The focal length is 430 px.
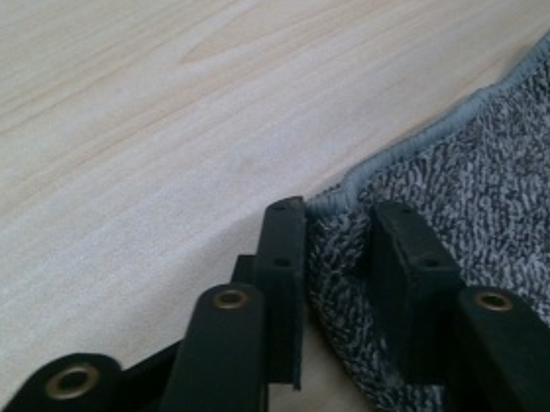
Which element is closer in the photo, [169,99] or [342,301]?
[342,301]

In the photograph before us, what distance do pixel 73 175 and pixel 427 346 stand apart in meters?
0.101

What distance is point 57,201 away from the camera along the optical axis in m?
0.119

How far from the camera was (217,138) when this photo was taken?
0.416ft

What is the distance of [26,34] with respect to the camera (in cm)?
13.9

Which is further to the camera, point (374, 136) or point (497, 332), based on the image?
point (374, 136)

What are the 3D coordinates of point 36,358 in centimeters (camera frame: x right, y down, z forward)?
(-5.7, 3.6, 10.4)

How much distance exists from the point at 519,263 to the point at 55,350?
0.112 m

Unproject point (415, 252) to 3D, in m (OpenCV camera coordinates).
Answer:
(0.025, 0.008, 0.075)

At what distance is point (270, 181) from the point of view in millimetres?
122

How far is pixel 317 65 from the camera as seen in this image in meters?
0.138

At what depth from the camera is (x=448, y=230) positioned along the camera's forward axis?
9.8 centimetres

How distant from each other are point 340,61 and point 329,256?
7.5 centimetres

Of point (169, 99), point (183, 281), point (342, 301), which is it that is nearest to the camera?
point (342, 301)

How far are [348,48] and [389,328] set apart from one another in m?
0.098

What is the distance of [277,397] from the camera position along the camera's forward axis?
3.99 inches

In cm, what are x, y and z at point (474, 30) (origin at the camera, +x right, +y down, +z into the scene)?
(7.0, -6.1, 14.5)

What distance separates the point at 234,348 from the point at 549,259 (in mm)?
78

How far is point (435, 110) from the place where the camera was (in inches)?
5.21

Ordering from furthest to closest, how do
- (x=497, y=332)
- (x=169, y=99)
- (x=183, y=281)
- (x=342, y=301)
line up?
1. (x=169, y=99)
2. (x=183, y=281)
3. (x=342, y=301)
4. (x=497, y=332)

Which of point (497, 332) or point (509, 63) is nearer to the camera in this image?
point (497, 332)

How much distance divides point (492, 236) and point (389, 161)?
0.099 feet

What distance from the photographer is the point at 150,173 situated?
0.402 ft
